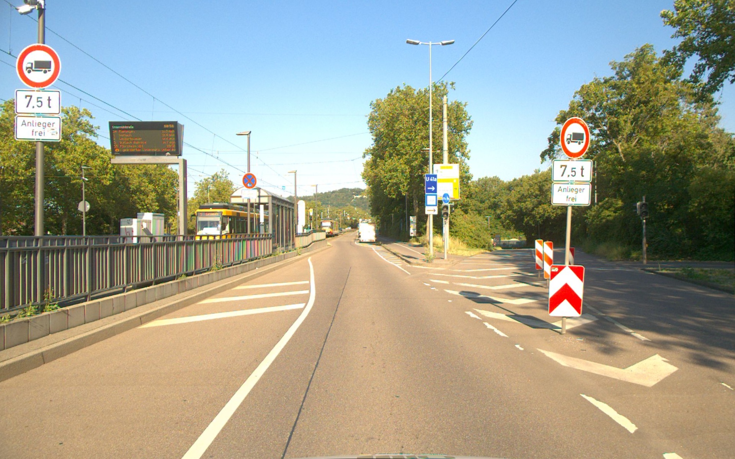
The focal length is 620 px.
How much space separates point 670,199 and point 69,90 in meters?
33.9

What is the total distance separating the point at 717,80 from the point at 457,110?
126 feet

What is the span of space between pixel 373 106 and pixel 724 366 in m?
70.0

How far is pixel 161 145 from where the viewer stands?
14.9m

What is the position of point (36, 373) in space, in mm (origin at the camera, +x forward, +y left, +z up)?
(6783, 3704, -1541)

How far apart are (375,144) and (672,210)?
144 ft

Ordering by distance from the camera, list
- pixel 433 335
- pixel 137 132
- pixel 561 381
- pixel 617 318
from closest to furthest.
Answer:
1. pixel 561 381
2. pixel 433 335
3. pixel 617 318
4. pixel 137 132

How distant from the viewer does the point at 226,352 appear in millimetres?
8326

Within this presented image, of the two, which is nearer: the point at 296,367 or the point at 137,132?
the point at 296,367

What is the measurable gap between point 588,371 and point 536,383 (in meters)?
1.02

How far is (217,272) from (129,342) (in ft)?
27.2

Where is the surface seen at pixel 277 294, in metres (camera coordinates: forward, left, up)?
(16.51, 2.56, -1.75)

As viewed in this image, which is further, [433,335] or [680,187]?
[680,187]

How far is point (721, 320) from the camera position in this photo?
39.0 feet

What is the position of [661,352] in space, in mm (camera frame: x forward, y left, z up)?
(8617, -4012, -1679)

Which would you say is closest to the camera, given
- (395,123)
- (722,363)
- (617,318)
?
(722,363)

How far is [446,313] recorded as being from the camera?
12.7 meters

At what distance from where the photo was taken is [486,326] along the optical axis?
10.8 meters

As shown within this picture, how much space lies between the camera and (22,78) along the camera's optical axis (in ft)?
25.9

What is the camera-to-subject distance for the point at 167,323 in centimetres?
1091

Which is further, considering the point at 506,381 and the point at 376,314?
the point at 376,314

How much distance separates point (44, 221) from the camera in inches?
2390

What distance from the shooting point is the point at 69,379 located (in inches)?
267
